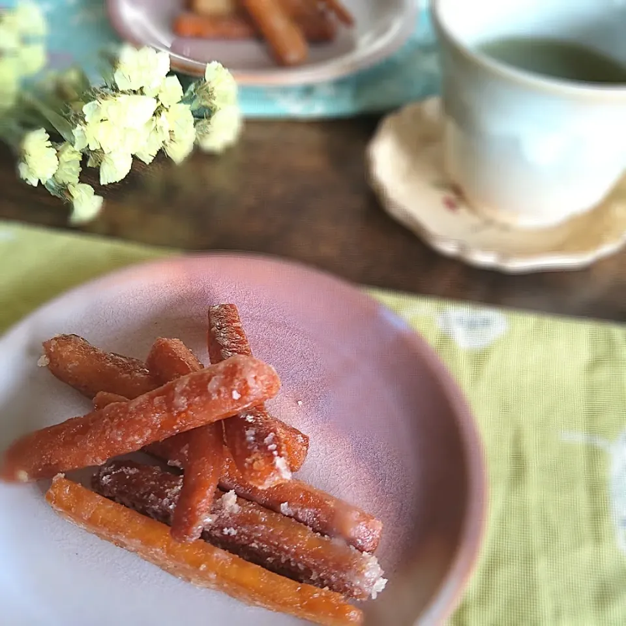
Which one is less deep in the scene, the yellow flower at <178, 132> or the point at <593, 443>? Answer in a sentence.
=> Looking at the yellow flower at <178, 132> and the point at <593, 443>, what sits nearer the lens is the yellow flower at <178, 132>.
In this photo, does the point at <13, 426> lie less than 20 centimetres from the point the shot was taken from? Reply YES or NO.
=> NO
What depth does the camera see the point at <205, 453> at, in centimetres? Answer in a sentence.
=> The point at <205, 453> appears at a camera distance of 40 centimetres.
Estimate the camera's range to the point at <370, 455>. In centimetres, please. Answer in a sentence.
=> The point at <370, 455> sits 42 centimetres from the camera.
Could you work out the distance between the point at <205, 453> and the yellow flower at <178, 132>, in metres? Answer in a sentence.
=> The real-world distance between the point at <205, 453> and the yellow flower at <178, 132> is approximately 0.12 metres.
